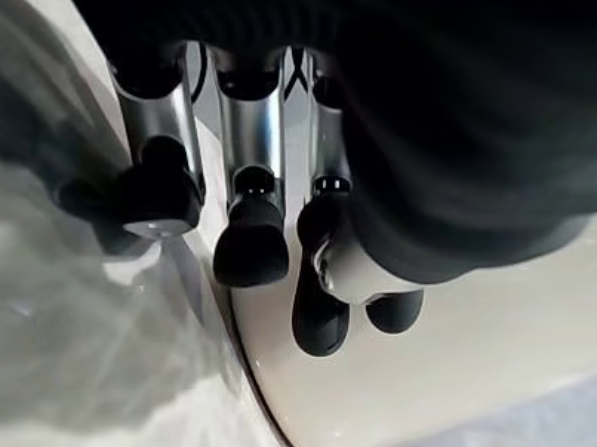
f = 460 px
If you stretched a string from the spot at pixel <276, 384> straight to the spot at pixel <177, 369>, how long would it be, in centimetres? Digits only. 6.4
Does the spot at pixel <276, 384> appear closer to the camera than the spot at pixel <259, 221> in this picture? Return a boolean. False
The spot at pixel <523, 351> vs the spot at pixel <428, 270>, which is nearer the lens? spot at pixel <428, 270>
